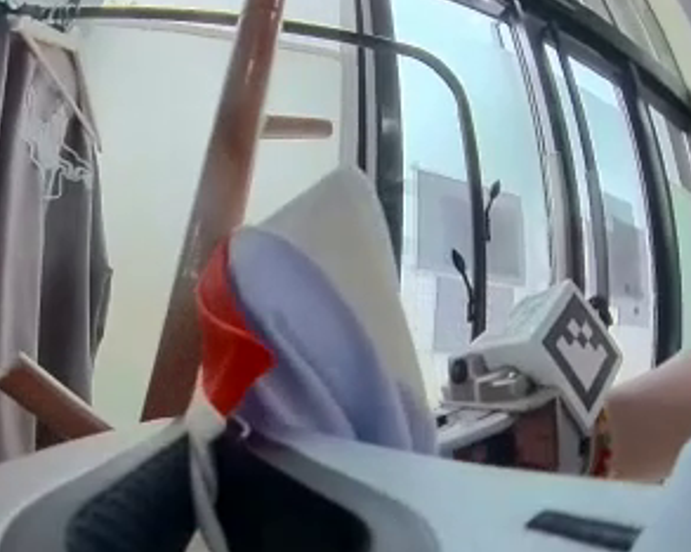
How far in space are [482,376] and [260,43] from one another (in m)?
0.268

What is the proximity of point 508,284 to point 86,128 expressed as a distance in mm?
1233

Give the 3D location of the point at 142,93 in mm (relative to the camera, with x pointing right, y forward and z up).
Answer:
(-549, 826, 538)

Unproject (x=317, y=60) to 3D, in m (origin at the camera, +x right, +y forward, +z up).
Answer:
(-0.051, 1.057, 0.693)

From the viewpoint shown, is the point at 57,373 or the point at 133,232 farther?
the point at 133,232

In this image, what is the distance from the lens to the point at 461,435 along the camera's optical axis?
191 mm

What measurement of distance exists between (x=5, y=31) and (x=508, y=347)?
562mm

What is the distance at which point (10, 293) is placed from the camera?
0.877ft

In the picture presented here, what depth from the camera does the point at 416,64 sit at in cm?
117.5

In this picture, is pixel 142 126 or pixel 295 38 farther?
pixel 295 38

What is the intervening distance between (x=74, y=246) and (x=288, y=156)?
2.061ft

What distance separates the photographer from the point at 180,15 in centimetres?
49.7

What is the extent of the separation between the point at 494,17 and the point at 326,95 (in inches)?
39.11

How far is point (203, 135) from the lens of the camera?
34.61 inches

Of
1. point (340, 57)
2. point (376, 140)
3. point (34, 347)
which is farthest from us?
point (340, 57)

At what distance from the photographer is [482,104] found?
1.263 m

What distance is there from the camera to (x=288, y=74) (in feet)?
3.312

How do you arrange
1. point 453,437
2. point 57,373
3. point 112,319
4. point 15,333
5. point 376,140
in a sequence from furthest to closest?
point 376,140 > point 112,319 > point 57,373 > point 15,333 > point 453,437

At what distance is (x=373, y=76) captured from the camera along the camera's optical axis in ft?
3.193

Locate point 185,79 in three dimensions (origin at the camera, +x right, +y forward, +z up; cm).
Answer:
(-43.6, 88.0, 59.0)

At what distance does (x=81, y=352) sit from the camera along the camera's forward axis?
20.17 inches

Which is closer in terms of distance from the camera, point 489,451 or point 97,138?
point 489,451

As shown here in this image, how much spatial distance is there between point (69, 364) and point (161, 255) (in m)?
0.380
